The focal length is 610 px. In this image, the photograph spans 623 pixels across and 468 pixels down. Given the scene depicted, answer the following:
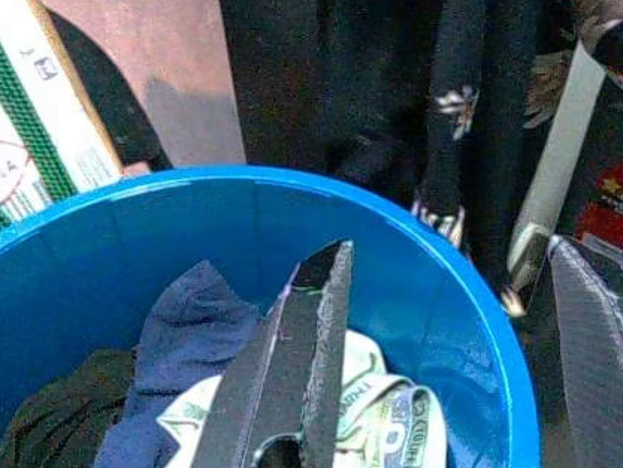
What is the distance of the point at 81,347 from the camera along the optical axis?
1.280 feet

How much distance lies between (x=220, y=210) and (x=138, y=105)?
0.664 feet

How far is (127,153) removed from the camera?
53.5 centimetres

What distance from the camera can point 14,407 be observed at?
364 millimetres

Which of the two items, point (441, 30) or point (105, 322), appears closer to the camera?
point (441, 30)

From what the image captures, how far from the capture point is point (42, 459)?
0.348m

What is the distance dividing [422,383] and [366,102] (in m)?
0.179

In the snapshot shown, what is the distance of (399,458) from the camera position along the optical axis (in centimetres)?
33.9

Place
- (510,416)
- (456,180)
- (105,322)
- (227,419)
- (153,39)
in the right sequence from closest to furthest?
(227,419) → (510,416) → (456,180) → (105,322) → (153,39)

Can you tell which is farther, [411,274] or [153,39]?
[153,39]

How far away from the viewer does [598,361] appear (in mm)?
82

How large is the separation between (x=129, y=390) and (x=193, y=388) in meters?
0.037

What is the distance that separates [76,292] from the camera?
14.94 inches

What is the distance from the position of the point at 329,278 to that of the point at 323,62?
311 millimetres

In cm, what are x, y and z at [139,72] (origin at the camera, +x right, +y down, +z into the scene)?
(-17.4, -16.6, 62.4)

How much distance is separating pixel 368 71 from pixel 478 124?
9.1 cm

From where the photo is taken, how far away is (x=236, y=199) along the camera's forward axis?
38.4 centimetres

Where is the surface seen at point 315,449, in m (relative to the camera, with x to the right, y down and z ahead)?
(0.001, 0.026, 0.075)

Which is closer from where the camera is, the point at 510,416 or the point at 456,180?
the point at 510,416

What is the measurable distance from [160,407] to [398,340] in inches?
5.70

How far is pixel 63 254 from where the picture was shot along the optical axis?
36.9cm

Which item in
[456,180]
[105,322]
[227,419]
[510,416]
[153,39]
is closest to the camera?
[227,419]

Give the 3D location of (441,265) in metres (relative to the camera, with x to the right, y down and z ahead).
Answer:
(0.072, 0.017, 0.327)
